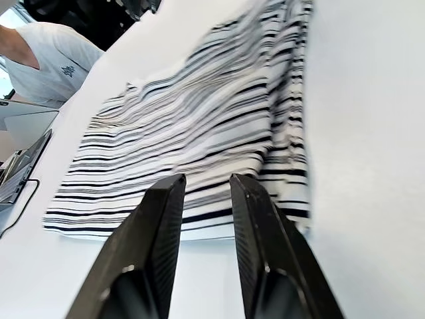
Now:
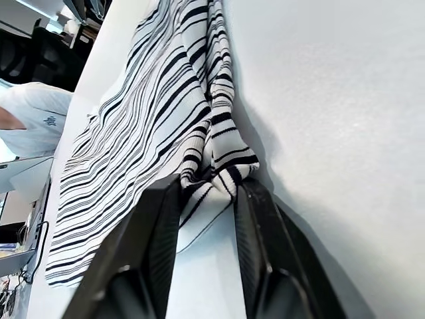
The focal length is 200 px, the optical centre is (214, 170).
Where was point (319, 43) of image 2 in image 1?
out of view
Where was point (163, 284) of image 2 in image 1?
on the gripper
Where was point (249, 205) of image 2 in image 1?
on the gripper
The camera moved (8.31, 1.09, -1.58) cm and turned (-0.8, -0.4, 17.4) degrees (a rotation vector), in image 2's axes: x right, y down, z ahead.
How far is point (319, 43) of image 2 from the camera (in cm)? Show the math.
Same point in image 1: out of view, so can't triangulate
Depth by eye ≈ 8.9 cm
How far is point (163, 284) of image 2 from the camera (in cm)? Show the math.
Same point in image 1: it moves with the camera, so can't triangulate
Depth by eye ≈ 6.6 cm
